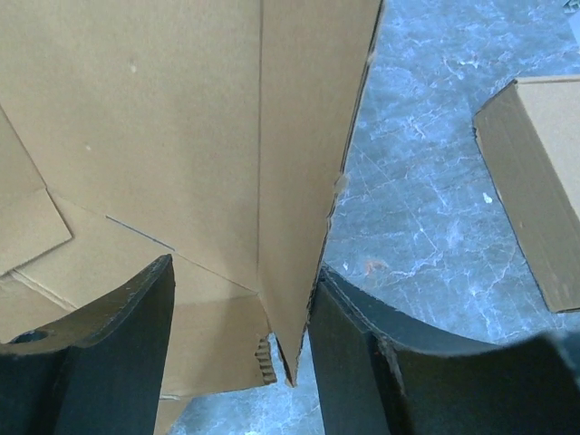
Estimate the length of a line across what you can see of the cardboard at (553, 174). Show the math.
True size ~ 18.6 cm
Edges: (549, 77), (559, 311)
Apparent size = sqrt((559 - 549)**2 + (311 - 77)**2) = 234 px
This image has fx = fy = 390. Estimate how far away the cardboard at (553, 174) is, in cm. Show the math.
Depth = focal length * true size / apparent size = 390 * 18.6 / 234 = 31.0 cm
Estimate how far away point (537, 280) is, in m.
0.30
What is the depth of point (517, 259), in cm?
31.0
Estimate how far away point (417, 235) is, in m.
0.31
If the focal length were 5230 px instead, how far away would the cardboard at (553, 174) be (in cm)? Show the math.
Depth = focal length * true size / apparent size = 5230 * 18.6 / 234 = 415.7 cm
